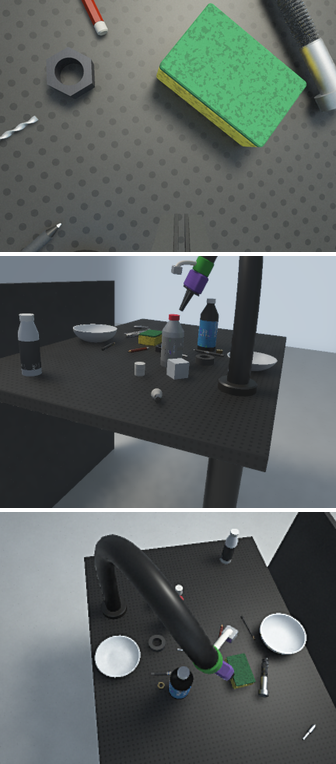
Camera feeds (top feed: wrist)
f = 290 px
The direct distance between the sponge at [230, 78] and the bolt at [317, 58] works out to 8 cm.
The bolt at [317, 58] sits 23 cm from the camera.
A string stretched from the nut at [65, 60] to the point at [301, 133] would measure 21 cm.
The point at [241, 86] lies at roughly 21 cm from the camera.
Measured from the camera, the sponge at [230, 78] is 21 cm away.
